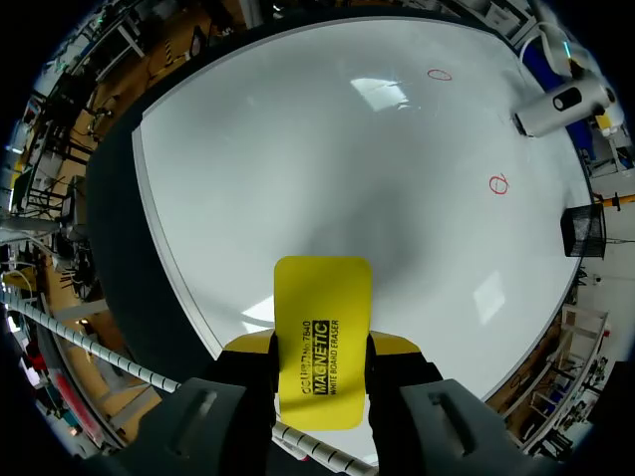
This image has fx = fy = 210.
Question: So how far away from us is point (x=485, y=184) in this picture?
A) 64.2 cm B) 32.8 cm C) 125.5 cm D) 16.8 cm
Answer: D) 16.8 cm

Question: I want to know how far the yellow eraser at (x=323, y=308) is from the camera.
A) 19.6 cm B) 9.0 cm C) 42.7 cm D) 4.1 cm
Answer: B) 9.0 cm

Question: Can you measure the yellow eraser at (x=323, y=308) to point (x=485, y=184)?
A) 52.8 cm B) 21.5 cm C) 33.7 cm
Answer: B) 21.5 cm

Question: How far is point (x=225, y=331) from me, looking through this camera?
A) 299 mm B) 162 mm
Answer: B) 162 mm

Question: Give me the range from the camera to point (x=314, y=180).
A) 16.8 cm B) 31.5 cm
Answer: A) 16.8 cm

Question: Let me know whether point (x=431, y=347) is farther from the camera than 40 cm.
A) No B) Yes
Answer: A) No

